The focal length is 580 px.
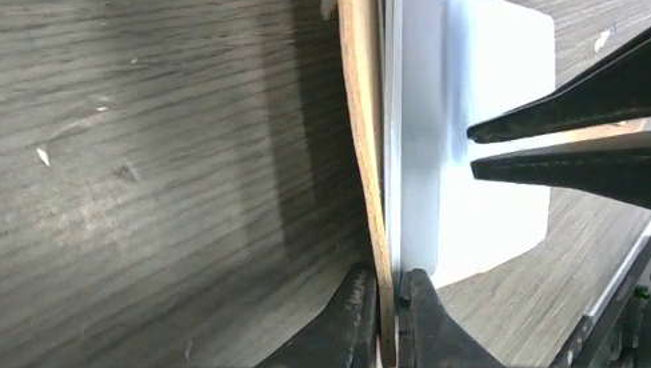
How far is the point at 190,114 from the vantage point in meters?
0.125

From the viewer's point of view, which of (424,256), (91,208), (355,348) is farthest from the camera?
(424,256)

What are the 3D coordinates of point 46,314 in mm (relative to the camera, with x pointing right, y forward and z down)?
(-48, 105, 23)

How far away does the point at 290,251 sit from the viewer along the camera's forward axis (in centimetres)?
14.7

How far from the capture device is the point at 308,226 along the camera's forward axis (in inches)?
5.97

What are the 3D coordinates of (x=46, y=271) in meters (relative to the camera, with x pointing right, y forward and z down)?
(-0.048, 0.105, 0.015)

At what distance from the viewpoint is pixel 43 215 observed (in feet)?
0.343

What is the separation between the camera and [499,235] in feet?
0.680

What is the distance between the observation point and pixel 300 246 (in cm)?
15.0

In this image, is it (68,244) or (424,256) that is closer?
(68,244)

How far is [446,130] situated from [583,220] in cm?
17.3

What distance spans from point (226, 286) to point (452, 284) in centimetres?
10.4

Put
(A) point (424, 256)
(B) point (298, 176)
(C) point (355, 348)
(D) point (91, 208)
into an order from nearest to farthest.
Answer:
(C) point (355, 348) < (D) point (91, 208) < (B) point (298, 176) < (A) point (424, 256)

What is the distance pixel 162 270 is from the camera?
0.121 m

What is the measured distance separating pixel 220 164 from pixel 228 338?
0.130ft

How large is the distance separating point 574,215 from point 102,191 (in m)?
0.261

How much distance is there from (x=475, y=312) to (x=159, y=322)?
140 mm

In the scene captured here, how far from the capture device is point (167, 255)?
0.401 feet

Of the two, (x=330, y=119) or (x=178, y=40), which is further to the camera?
(x=330, y=119)

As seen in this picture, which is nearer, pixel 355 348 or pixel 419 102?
pixel 355 348

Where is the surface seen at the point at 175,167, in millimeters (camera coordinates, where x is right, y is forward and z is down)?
(-30, 123, -3)

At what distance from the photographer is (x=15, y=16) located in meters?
0.101
